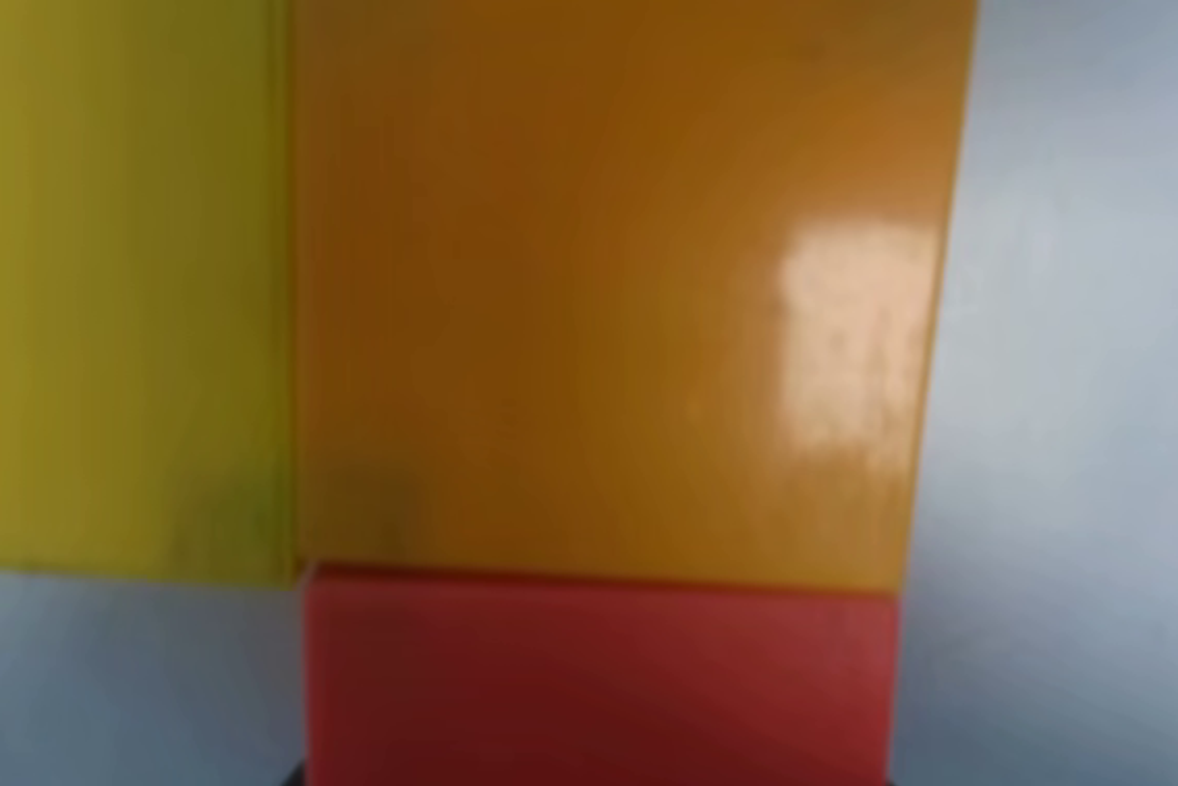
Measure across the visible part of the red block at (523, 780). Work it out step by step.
True span ≈ 3.6 cm
Endpoints: (307, 780), (884, 780)
Span in the image = 884 − 307 = 577 px
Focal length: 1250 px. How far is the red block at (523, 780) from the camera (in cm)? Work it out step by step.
Distance from the camera = focal length × true span / span in the image = 1250 × 3.6 / 577 = 7.8 cm
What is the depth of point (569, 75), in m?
0.070
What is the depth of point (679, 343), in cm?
7.4
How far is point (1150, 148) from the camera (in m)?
0.105
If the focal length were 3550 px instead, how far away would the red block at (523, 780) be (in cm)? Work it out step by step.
Distance from the camera = focal length × true span / span in the image = 3550 × 3.6 / 577 = 22.1 cm
